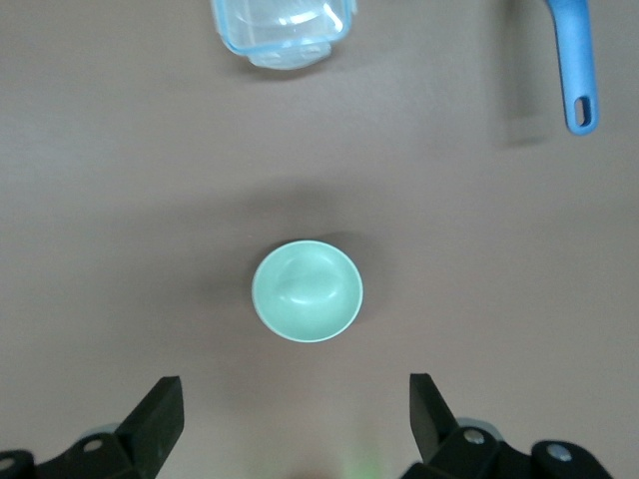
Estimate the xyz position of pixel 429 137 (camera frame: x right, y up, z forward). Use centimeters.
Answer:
(13.1, 12.7, 46.9)

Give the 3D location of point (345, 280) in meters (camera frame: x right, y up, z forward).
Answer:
(0.031, -0.052, 0.507)

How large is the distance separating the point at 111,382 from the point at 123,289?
153 millimetres

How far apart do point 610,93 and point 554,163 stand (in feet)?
0.317

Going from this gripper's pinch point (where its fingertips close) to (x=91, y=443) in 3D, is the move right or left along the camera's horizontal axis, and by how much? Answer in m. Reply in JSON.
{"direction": "left", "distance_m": 0.051}

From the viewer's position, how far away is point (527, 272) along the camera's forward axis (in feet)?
1.688

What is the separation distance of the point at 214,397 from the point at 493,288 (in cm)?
43.0

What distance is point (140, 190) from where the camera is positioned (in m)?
0.490

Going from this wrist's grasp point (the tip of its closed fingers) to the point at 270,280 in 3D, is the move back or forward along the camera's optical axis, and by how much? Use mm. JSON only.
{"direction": "forward", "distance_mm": 337}

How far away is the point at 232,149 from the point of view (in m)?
0.475

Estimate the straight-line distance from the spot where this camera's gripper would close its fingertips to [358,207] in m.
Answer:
0.351

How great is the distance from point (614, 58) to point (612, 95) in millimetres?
40

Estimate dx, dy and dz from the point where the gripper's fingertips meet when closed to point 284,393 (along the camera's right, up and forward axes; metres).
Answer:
(-0.045, -0.166, 0.406)

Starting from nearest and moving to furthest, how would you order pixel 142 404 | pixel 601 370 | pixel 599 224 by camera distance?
pixel 142 404
pixel 599 224
pixel 601 370

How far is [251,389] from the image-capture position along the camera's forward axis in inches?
22.33

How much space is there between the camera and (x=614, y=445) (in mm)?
588

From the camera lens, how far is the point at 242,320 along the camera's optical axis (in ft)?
1.767

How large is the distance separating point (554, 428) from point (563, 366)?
0.352 feet

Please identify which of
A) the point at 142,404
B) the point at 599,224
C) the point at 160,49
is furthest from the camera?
the point at 599,224

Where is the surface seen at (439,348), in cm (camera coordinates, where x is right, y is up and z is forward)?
(16.7, -15.3, 54.7)

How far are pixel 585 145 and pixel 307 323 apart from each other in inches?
16.25

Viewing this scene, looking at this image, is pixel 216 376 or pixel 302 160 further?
pixel 216 376

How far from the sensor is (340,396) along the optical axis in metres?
0.570

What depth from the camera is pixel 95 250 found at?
1.685ft

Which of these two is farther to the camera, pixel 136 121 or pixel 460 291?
pixel 460 291

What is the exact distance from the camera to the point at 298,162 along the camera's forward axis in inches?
18.87

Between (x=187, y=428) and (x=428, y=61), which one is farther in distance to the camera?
(x=187, y=428)
